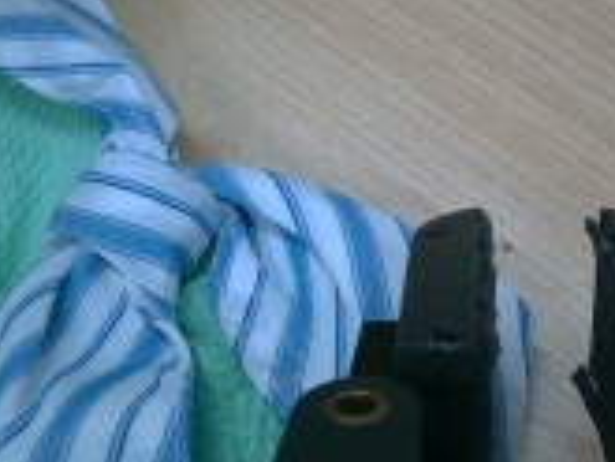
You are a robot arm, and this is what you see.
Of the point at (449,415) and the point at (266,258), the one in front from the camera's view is the point at (449,415).
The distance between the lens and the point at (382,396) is 70 mm.
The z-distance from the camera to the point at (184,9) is 179 mm.
